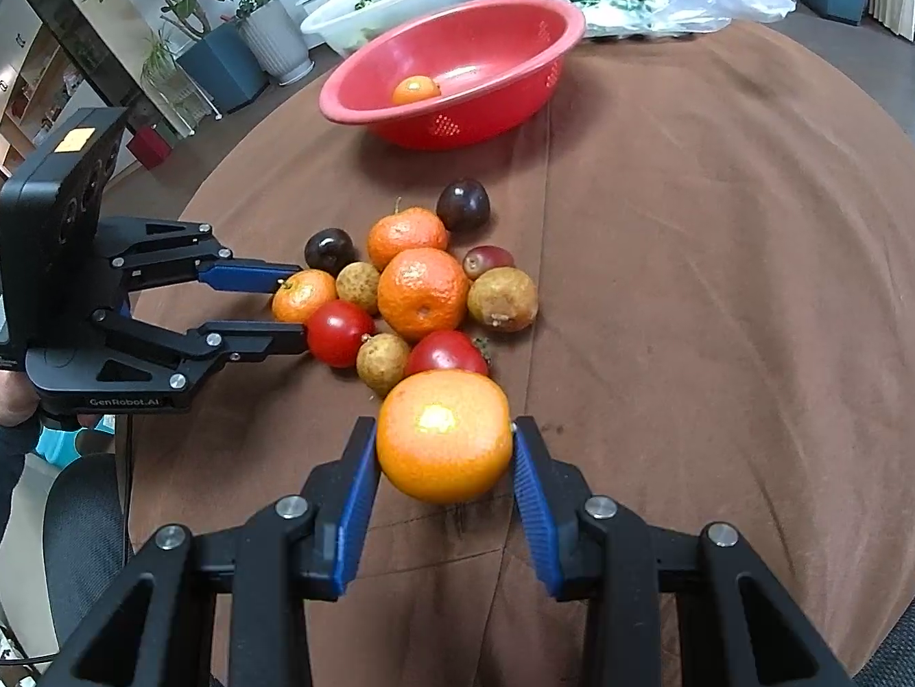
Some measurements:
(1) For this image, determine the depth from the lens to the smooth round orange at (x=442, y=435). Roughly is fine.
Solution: Around 4 in.
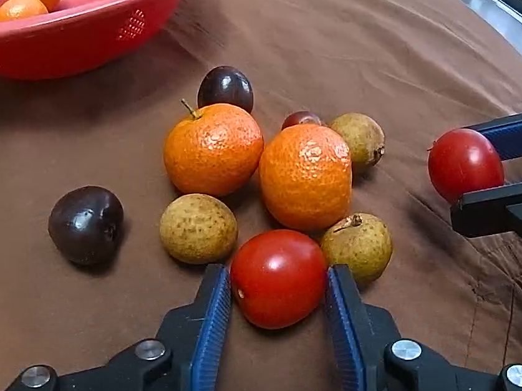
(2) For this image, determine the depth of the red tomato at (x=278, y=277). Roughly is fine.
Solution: Around 4 in.
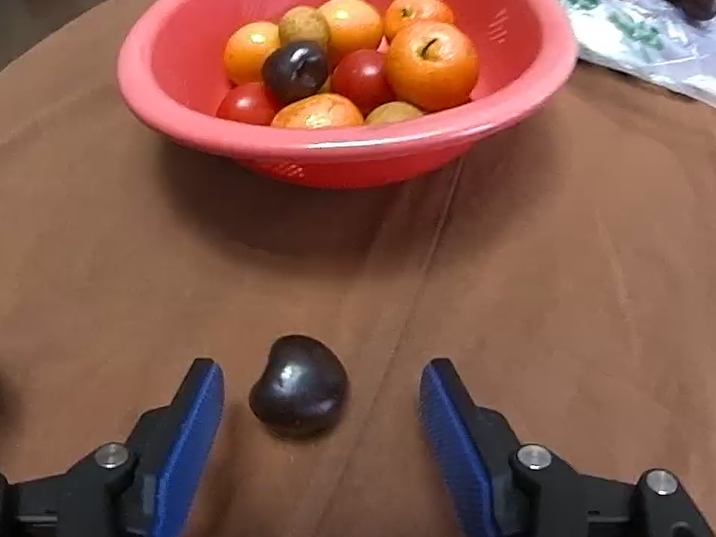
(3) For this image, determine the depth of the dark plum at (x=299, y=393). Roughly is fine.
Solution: Around 5 in.
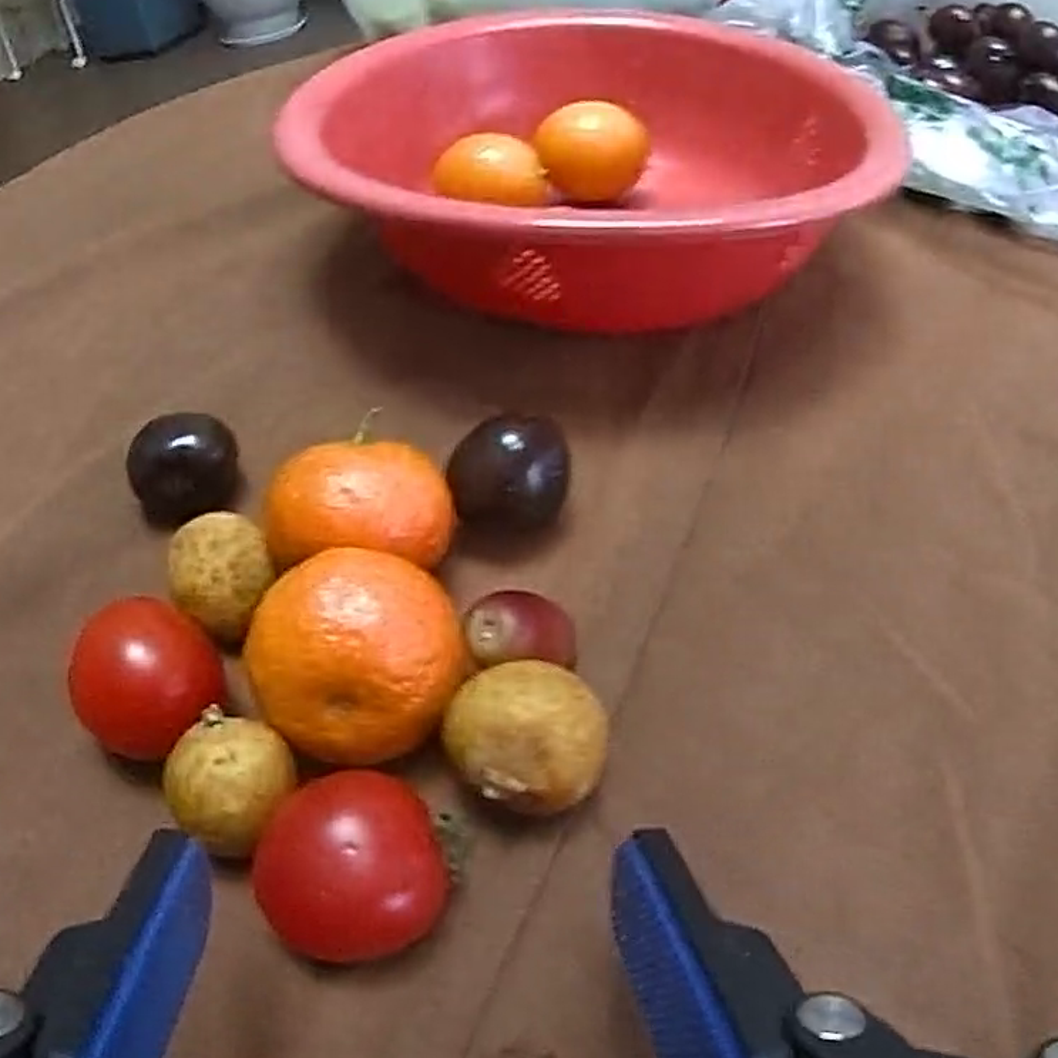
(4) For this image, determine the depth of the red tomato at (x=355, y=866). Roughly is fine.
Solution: Around 5 in.
